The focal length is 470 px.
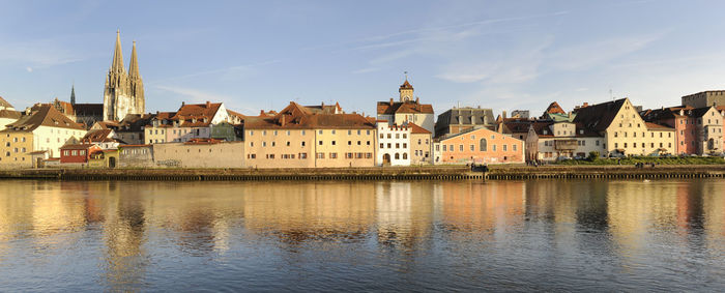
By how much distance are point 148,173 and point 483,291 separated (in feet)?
213

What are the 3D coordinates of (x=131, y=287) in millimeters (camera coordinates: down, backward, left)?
(4882, -16234, 8023)

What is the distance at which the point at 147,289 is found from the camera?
52.6ft

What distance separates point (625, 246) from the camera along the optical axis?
856 inches

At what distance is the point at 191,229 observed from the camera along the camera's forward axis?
26531mm

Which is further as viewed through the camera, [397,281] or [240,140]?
[240,140]

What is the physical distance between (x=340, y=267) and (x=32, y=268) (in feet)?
39.5

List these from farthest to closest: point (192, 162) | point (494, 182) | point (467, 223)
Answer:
point (192, 162)
point (494, 182)
point (467, 223)

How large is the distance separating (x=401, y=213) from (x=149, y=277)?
60.3 ft

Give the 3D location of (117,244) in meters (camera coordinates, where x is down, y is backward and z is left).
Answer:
(4.77, -22.72, 11.88)

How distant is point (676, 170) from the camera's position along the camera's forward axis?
7031 cm

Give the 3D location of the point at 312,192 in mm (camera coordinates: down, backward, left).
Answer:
(4719, -48500, 5201)

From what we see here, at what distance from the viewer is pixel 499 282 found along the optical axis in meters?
16.5

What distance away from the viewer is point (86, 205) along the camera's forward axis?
3784 cm

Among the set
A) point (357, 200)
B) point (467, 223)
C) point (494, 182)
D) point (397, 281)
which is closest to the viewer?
point (397, 281)

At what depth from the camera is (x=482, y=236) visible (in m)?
24.1

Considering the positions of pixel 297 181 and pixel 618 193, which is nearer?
pixel 618 193

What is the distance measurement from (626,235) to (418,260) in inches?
491

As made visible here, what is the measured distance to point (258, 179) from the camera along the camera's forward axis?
67.1 meters

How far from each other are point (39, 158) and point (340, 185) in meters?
57.4

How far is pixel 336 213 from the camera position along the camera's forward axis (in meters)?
32.3

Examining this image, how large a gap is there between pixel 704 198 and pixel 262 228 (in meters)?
38.5

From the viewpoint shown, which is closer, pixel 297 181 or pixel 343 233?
pixel 343 233
